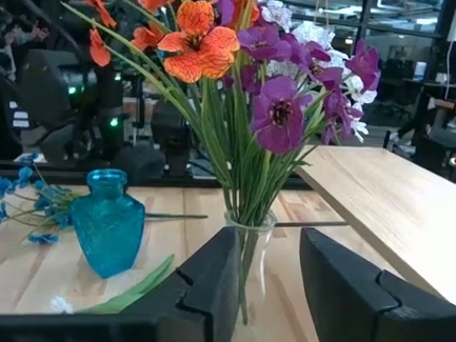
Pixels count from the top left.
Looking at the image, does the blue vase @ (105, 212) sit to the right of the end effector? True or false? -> False
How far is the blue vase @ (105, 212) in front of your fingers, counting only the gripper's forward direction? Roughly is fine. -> Roughly 10in
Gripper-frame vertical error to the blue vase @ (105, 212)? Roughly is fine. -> 4in down
